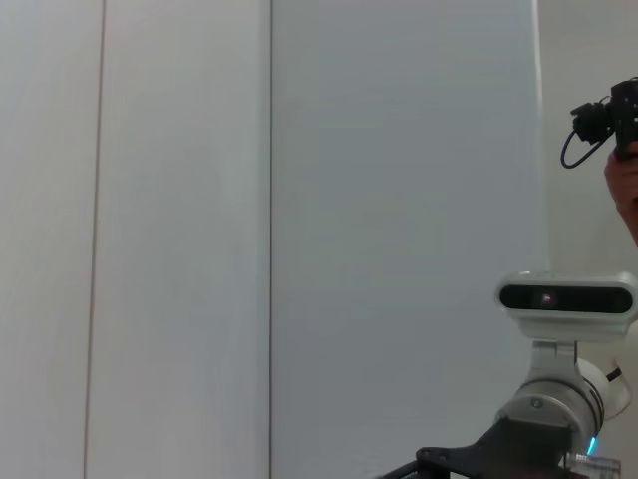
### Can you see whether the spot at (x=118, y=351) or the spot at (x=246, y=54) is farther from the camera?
spot at (x=246, y=54)

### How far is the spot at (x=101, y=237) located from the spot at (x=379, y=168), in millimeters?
382

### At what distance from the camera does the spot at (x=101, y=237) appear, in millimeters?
571

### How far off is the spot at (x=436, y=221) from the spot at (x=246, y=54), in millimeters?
339

